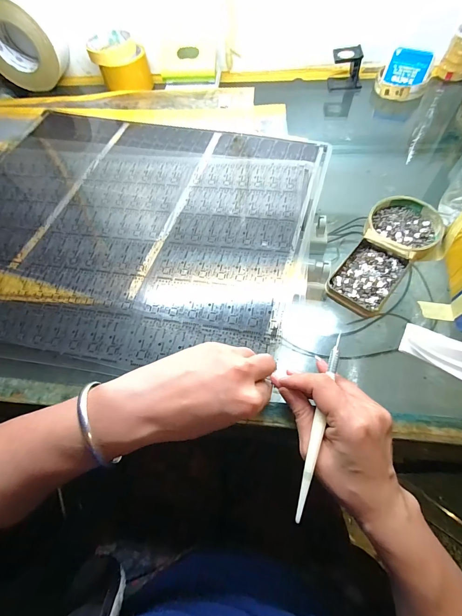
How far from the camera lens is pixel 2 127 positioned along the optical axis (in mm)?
526

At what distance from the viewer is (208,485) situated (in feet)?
1.58

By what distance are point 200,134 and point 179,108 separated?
0.319 feet

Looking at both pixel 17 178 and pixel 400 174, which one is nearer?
pixel 17 178

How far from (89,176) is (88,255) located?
6.22 inches

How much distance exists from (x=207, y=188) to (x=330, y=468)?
369 mm

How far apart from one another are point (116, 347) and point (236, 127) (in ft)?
1.30

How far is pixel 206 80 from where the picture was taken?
55.1 centimetres

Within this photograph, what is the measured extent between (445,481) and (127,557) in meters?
0.96

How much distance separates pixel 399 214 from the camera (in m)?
0.38

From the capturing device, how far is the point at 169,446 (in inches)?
19.99

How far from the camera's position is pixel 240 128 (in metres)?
0.49

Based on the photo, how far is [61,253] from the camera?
0.39 m

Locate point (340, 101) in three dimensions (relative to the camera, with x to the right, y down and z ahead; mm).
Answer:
(215, -404, 596)

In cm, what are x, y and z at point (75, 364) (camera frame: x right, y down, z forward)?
(-16.6, 6.1, 32.5)

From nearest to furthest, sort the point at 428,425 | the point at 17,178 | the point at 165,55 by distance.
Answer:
the point at 428,425 < the point at 17,178 < the point at 165,55

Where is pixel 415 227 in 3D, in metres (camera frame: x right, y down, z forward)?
(0.223, -0.097, 0.366)

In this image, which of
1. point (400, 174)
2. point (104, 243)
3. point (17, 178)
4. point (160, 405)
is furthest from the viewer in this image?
point (400, 174)

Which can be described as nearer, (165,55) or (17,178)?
(17,178)

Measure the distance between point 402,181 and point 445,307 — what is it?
0.47 meters

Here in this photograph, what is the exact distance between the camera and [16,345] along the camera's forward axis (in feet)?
1.11

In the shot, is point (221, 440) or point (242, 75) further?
point (242, 75)

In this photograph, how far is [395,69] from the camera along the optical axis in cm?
50.8
